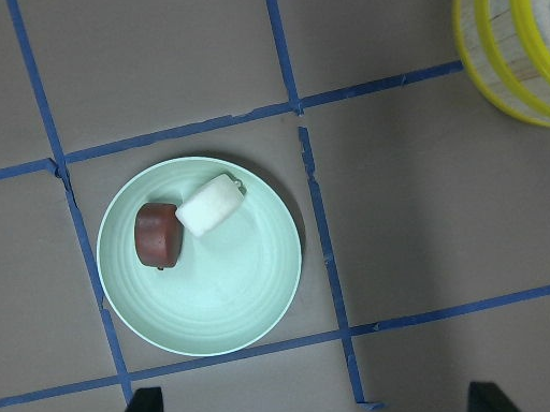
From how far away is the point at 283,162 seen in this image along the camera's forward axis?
0.496 metres

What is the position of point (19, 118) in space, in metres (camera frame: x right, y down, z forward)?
(-0.252, -0.087, 0.494)

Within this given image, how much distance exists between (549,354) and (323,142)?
0.326 m

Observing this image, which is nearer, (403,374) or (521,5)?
(521,5)

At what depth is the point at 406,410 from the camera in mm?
530

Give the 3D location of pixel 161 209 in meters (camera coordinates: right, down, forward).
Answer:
(-0.107, 0.004, 0.470)

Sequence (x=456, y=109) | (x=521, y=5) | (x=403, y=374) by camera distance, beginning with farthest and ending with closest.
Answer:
1. (x=403, y=374)
2. (x=456, y=109)
3. (x=521, y=5)

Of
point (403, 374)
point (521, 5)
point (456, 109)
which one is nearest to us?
point (521, 5)

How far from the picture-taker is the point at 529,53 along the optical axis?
0.371m

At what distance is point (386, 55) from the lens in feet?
1.573

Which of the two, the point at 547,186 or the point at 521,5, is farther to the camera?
the point at 547,186

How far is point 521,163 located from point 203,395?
0.405m

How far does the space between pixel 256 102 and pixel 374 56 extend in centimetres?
12.1

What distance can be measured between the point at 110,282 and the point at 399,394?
1.064ft

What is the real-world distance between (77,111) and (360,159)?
282 mm

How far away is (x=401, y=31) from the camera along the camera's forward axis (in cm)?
47.6

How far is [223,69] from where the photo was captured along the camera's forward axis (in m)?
0.484

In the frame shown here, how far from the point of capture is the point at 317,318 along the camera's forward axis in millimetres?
518

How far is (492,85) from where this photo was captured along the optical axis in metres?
0.451

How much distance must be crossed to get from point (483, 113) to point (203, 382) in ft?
1.305

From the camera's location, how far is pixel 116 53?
484 mm

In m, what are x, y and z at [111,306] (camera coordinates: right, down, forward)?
(-0.173, 0.106, 0.522)

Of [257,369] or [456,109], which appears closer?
[456,109]
